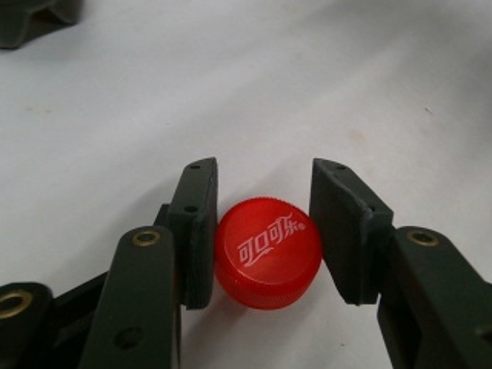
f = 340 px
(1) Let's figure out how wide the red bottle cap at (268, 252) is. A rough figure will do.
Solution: 0.03 m
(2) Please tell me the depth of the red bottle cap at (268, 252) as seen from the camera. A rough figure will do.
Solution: 0.09 m
